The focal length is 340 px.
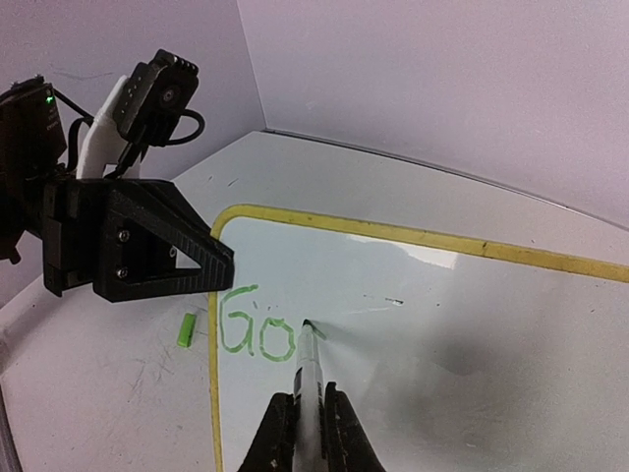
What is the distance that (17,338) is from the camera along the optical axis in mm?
377

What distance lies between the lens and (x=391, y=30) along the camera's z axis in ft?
1.570

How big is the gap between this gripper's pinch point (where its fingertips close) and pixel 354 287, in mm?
52

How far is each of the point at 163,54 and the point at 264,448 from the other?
184mm

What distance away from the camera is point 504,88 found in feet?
1.351

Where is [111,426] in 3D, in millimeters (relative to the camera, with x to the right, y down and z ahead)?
(-198, 194, 268)

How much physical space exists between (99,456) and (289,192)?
45.1 centimetres

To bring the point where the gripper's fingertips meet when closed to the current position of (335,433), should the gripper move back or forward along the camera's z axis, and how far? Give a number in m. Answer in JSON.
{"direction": "back", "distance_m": 0.022}

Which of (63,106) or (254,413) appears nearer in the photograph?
(254,413)

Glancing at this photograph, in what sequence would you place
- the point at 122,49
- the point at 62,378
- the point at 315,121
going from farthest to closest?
the point at 315,121
the point at 122,49
the point at 62,378

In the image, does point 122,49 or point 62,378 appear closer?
point 62,378

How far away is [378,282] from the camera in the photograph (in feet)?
0.419

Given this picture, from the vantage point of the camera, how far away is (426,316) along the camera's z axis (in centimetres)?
12.1

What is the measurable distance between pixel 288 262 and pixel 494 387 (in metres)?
0.101

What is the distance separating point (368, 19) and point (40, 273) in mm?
742

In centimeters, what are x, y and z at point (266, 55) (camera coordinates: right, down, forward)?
(-9.0, -41.1, 70.3)

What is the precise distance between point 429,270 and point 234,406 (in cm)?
13.3

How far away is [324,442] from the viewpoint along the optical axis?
0.240 feet

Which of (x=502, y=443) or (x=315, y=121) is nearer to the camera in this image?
(x=502, y=443)

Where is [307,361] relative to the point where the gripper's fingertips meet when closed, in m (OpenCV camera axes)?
(-0.002, -0.006, 0.022)

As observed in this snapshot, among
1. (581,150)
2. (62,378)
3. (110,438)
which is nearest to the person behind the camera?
(110,438)

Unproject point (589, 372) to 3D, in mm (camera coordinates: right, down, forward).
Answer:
(109, 53, 91)

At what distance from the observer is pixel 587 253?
12.83 inches

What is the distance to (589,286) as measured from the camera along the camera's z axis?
0.090 metres

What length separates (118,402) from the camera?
290 millimetres

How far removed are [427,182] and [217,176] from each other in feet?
1.267

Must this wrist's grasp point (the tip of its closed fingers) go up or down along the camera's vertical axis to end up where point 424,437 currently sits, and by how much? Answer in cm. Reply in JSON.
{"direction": "down", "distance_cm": 3.8}
